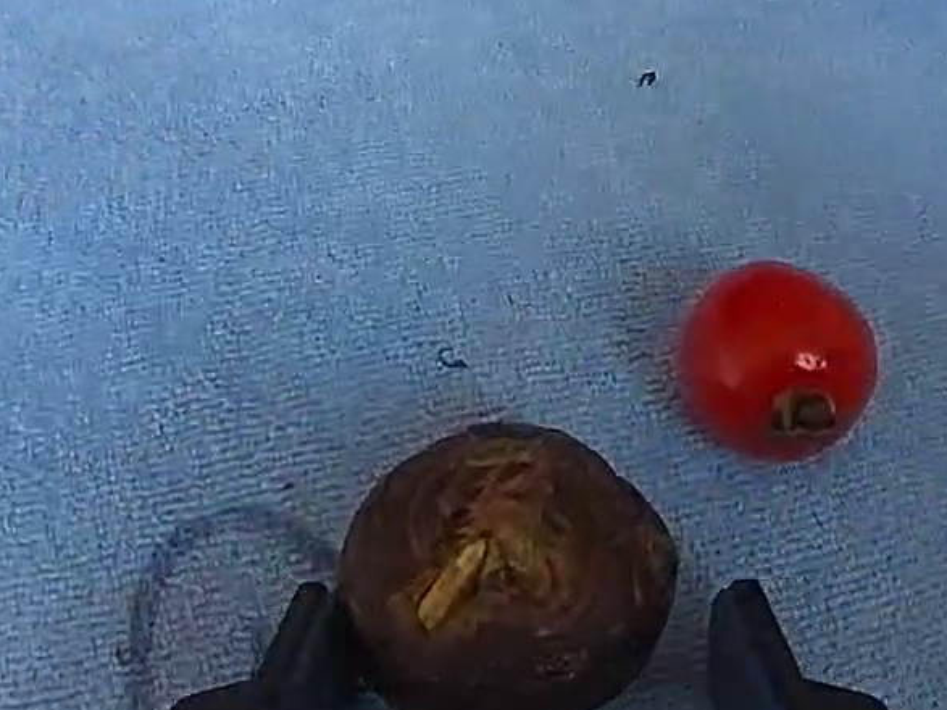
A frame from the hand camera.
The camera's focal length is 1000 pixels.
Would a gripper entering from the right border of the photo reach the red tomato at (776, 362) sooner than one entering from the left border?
Yes.

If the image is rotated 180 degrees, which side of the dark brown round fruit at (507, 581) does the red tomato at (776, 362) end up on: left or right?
Left.

